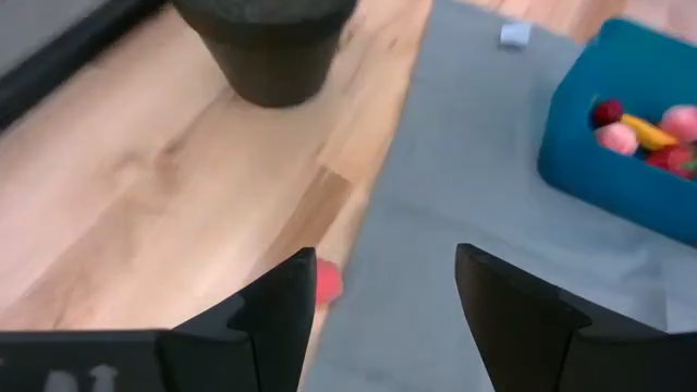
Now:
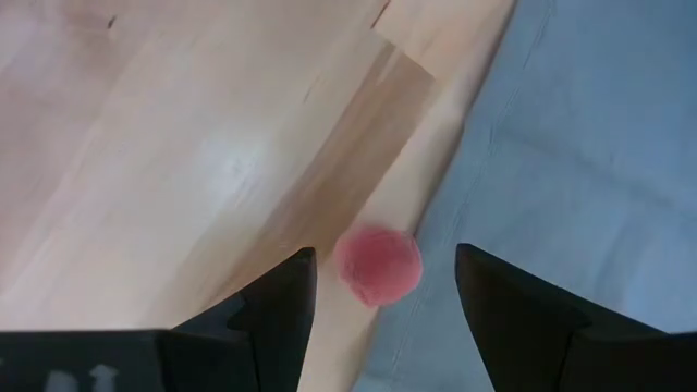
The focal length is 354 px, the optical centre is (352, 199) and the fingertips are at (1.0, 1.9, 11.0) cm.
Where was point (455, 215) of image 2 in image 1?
[368, 254]
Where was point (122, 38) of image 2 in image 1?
[182, 174]
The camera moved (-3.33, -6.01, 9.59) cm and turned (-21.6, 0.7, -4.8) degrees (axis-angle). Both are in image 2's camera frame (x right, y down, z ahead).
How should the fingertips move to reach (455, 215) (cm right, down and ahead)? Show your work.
Match in image 1: (368, 254)
Lens distortion: small
Without the rotation = (368, 254) rotated by (21.6, -0.7, 4.8) degrees = (365, 120)
Shift in y = 120 - 215 = -95 px
Pixels from centre = 120 - 199 = -79 px
Depth = (focal length · move down - pixels from centre · move ahead) / shift = (354 · (-6.01) - (-79) · 9.59) / (-95) = (-2127.54 - (-757.61)) / (-95) = -1369.93 / (-95) = 14.4 cm
Right of the camera = (x - centre x) · depth / focal length = (455 - 352) · 14.4 / 354 = 4.2 cm
Down from the camera = (y - centre y) · depth / focal length = (215 - 199) · 14.4 / 354 = 0.7 cm
Offset = (right, down, depth) - fingertips = (4.2, 0.7, 14.4) - (1.0, 1.9, 11.0) = (3.2, -1.2, 3.4) cm
If I closed now, would that point be between the fingertips? no
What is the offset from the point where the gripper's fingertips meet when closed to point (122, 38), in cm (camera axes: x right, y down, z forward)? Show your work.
Match in image 1: (182, 174)
Lens distortion: small
Without the rotation = (182, 174) rotated by (21.6, -0.7, 4.8) degrees = (166, 11)
Shift in x = 166 - 122 = 44 px
Pixels from centre = 166 - 352 = -186 px
Depth = (focal length · move right - pixels from centre · move ahead) / shift = (354 · (-3.33) - (-186) · 9.59) / 44 = (-1178.82 - (-1783.74)) / 44 = 604.92 / 44 = 13.7 cm
Right of the camera ≈ -9.1 cm
Down from the camera ≈ -6.3 cm
Offset = (right, down, depth) - fingertips = (-9.1, -6.3, 13.7) - (1.0, 1.9, 11.0) = (-10.1, -8.2, 2.7) cm
If I closed now, would that point be between the fingertips? no
